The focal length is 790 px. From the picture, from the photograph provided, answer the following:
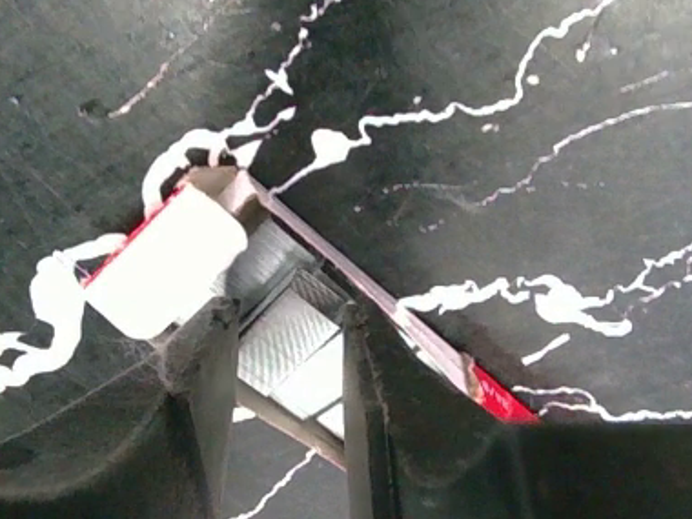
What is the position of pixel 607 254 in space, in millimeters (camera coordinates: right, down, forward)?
(49, -1, 150)

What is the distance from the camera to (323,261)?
153 mm

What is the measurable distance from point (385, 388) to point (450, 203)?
57 mm

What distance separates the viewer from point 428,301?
16.0 centimetres

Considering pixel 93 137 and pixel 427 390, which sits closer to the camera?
pixel 427 390

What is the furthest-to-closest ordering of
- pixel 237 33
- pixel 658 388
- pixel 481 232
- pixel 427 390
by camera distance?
1. pixel 658 388
2. pixel 481 232
3. pixel 237 33
4. pixel 427 390

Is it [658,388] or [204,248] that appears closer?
[204,248]

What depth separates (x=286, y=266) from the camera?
153 millimetres

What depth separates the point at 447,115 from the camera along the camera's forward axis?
0.444ft

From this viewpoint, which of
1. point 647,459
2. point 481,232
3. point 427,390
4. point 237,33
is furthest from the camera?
point 481,232

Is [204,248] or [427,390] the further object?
[204,248]

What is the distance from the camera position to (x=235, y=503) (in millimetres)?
206

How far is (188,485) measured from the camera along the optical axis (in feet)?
0.33

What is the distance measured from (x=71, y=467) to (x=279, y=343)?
0.09m

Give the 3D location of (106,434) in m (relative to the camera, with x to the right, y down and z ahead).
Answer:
(-0.025, 0.018, 0.083)

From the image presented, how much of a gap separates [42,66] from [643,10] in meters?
0.10

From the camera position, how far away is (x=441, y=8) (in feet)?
0.41

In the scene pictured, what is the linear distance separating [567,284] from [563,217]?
0.63 inches

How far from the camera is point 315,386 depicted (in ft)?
0.56

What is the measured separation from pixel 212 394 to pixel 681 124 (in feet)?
0.29

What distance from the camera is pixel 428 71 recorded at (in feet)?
0.43

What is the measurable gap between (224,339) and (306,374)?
3.7cm

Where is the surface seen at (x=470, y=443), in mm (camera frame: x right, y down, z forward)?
(12, 18, 80)
